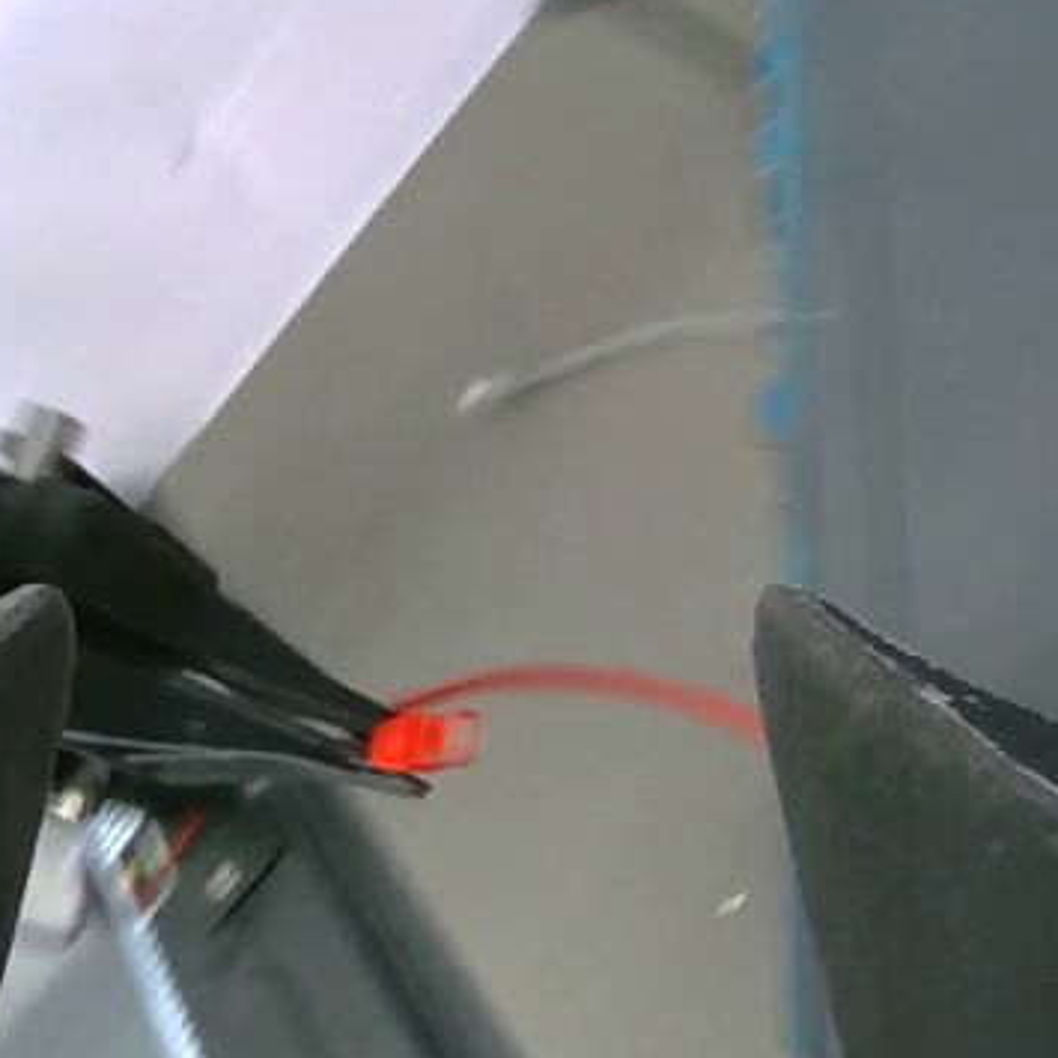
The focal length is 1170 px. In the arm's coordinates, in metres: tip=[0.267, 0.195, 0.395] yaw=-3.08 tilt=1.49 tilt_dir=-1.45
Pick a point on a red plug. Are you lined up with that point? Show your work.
Red plug: at (415, 740)
Going straight down, the gripper lands at: (696, 789)
Error right in the image: about -0.088 m
Error up in the image: about 0.038 m
Image right, in the arm's axes = (cos(yaw), sin(yaw)) = (cos(-3.08), sin(-3.08)) = (-0.998, -0.062)
Image up, in the arm's axes = (-sin(yaw), cos(yaw)) = (0.062, -0.998)
Move = error right * image right + error up * image up = -0.088 * (-0.998, -0.062) + 0.038 * (0.062, -0.998) = (0.090, -0.032) m
Target = tip + move = (0.267, 0.195) + (0.090, -0.032) = (0.357, 0.163) m
Length of the move = sqrt(0.090^2 + (-0.032)^2) = 0.096 m
Lined up (within 0.02 m)? 0.096 >= 0.02, so no
